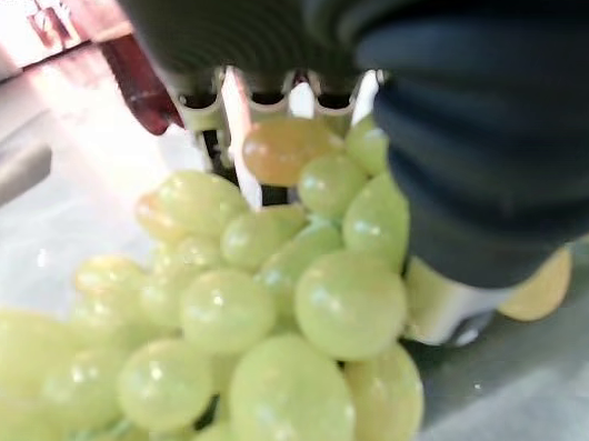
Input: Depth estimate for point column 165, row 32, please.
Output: Estimated at 82 millimetres.
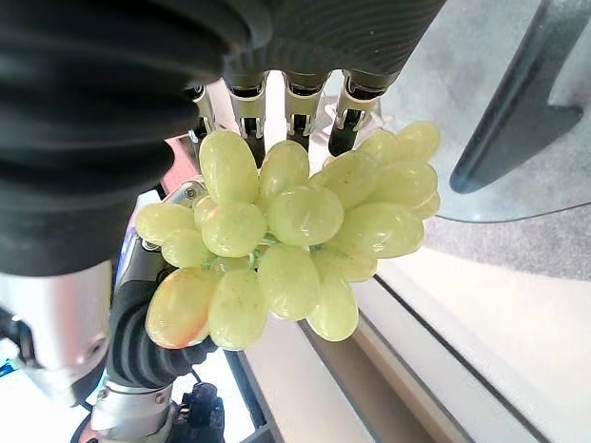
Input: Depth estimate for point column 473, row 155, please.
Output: Estimated at 564 millimetres.
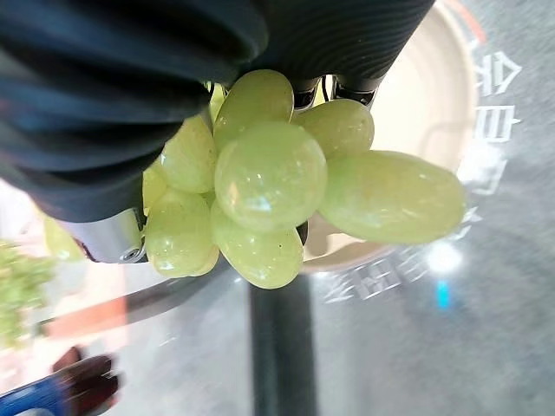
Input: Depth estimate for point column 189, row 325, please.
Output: Estimated at 328 millimetres.
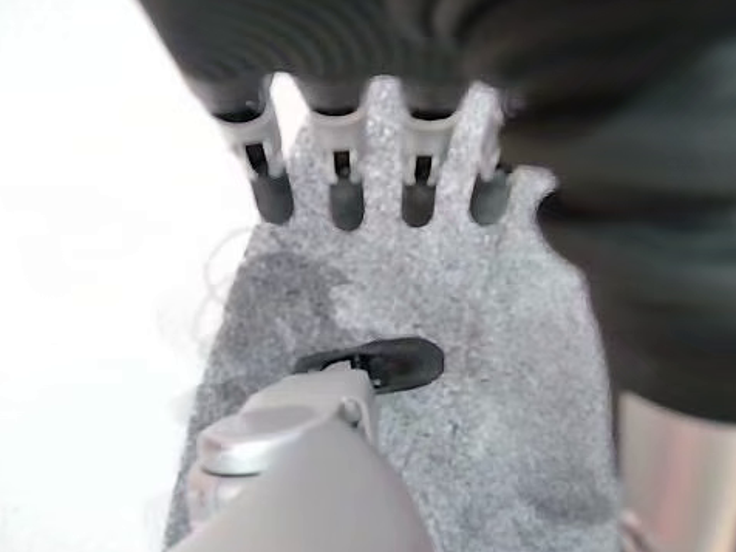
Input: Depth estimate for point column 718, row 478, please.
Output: Estimated at 57 millimetres.
